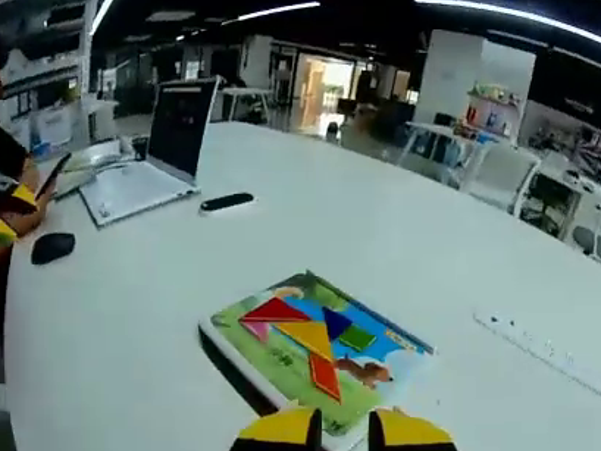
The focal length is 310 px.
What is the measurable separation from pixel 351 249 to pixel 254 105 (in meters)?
5.100

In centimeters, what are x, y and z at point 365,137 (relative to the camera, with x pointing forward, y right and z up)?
(505.4, 105.4, 151.7)

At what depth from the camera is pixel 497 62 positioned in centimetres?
304.0

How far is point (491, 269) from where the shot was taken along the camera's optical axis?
51.6 centimetres

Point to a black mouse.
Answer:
[53,249]

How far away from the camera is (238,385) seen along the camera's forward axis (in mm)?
276

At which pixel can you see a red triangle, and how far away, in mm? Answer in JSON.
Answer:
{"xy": [272, 310], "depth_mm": 351}

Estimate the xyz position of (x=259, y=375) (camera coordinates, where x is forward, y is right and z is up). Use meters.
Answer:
(0.264, -0.042, -0.138)

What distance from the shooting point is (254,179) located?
83.9 centimetres

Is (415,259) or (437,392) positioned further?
(415,259)

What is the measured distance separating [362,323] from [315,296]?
0.237 feet

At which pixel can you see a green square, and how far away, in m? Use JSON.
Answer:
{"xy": [359, 338], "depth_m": 0.315}

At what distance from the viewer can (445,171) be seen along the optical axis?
3.988 meters

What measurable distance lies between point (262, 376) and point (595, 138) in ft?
19.135

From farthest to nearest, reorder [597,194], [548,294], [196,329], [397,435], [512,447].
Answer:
[597,194] → [548,294] → [196,329] → [512,447] → [397,435]

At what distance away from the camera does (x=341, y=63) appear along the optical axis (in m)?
4.906

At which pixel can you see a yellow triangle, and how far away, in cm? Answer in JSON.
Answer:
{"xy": [306, 335], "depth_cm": 31.7}

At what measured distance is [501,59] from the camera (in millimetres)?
2991

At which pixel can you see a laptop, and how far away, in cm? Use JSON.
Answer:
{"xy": [159, 154], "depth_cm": 82.7}

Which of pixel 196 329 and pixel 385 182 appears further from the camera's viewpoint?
pixel 385 182

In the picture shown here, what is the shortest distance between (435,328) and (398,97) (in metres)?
5.077

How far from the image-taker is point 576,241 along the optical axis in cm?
160.2
